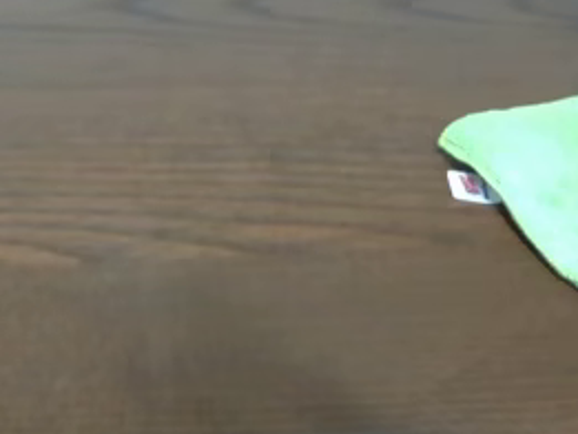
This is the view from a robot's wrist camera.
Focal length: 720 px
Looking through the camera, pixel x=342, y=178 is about 14.7 inches away.
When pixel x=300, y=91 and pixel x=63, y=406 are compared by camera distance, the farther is pixel x=300, y=91.
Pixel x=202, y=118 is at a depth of 15.9 inches.
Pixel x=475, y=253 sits 13.2 inches from the camera.
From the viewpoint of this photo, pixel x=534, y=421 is 10.6 inches away.
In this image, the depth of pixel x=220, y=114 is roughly 16.1 inches.
